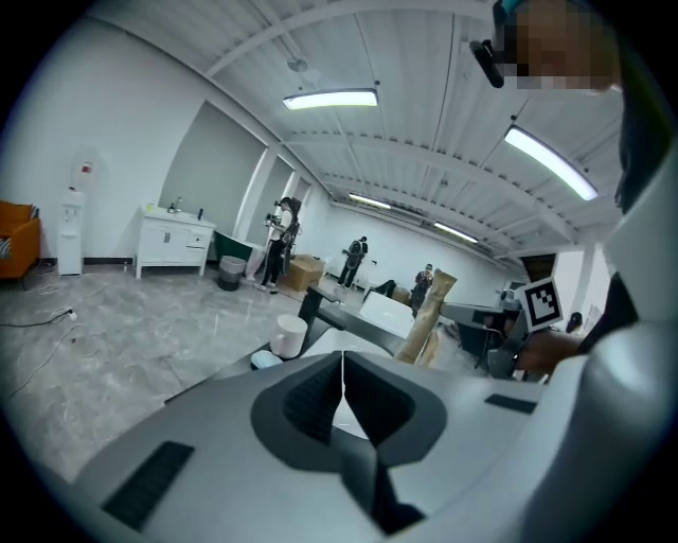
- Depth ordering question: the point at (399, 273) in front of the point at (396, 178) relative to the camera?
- no
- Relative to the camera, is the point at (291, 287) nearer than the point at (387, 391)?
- no
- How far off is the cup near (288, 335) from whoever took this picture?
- 0.37 m
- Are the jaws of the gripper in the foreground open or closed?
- The jaws of the gripper are closed, with their tips together.
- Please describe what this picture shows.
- The picture shows a wide-angle view past a dark gripper into a white-walled room with a marble-patterned floor, a white sink cabinet, a water dispenser, an orange seat and several people in the background.
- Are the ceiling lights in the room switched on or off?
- The ceiling lights are switched on.
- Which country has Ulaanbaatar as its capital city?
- Ulaanbaatar is the capital city of Mongolia.
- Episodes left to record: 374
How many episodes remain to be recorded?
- 374 episodes
